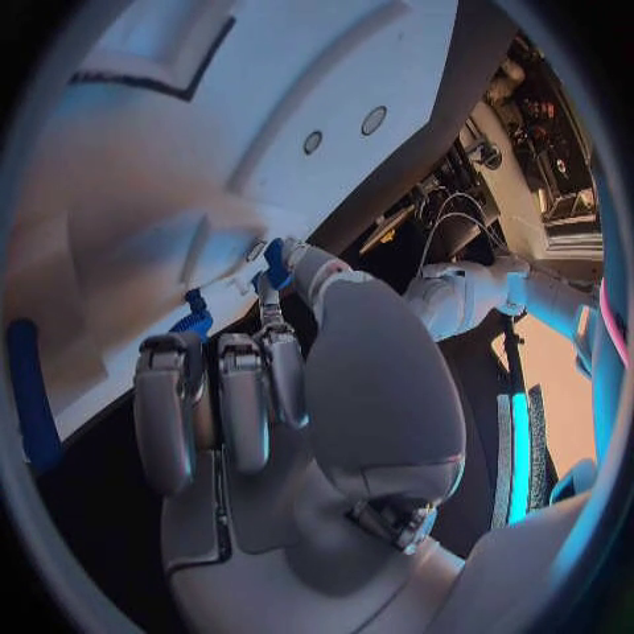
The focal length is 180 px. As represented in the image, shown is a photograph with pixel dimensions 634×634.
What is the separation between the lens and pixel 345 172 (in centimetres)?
13.6

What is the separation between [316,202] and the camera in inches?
6.03

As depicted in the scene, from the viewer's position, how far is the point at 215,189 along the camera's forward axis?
70mm

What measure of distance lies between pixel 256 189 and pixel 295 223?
3.16 inches

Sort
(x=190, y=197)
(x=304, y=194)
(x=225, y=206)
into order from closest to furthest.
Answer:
(x=190, y=197), (x=225, y=206), (x=304, y=194)

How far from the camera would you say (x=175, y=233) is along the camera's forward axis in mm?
71

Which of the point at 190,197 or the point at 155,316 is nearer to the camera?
the point at 190,197

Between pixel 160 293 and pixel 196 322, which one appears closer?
pixel 160 293

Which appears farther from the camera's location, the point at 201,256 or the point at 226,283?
the point at 226,283

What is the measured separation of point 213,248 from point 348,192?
0.155 m

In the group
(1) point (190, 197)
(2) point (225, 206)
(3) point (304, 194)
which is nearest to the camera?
(1) point (190, 197)

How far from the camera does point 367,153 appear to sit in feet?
0.417

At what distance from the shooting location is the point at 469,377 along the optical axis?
172.8 cm

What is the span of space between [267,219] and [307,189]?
3.5 centimetres

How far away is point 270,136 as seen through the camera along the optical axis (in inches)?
2.50

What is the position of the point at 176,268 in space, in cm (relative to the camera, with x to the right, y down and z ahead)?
(-8.6, -2.4, 9.1)

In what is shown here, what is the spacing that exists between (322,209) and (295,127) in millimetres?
118

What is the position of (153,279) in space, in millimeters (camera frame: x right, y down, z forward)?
(-94, -17, 80)

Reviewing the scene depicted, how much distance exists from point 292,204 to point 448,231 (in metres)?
1.535

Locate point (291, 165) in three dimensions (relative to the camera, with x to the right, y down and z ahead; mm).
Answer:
(-12, -68, 87)

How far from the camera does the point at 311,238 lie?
9.54 inches

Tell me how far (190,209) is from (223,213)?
0.82 inches

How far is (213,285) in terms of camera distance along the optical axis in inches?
5.87
